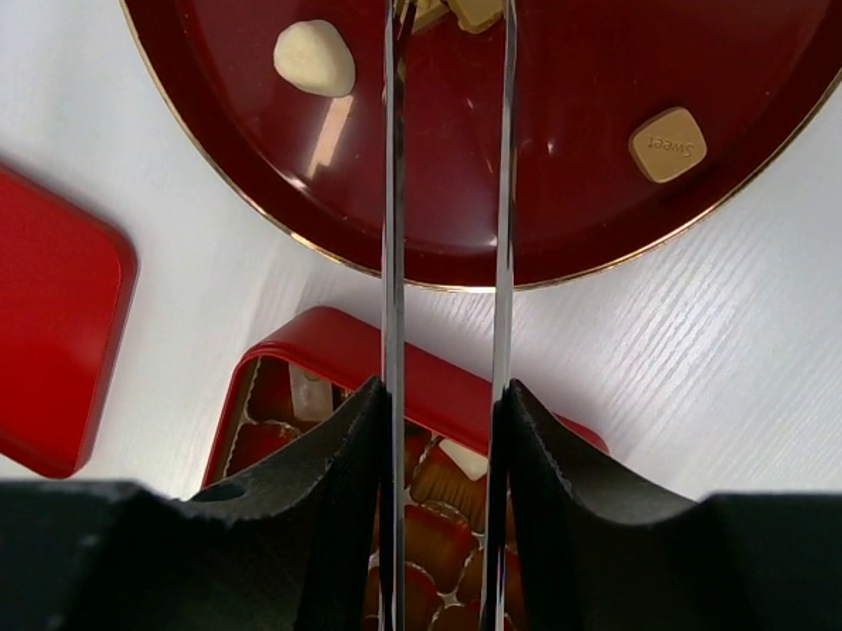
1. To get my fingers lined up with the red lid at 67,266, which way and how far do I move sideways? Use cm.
left: 21.6cm
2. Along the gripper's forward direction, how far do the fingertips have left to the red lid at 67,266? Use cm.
13.7cm
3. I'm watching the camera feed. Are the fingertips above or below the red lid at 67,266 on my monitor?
below
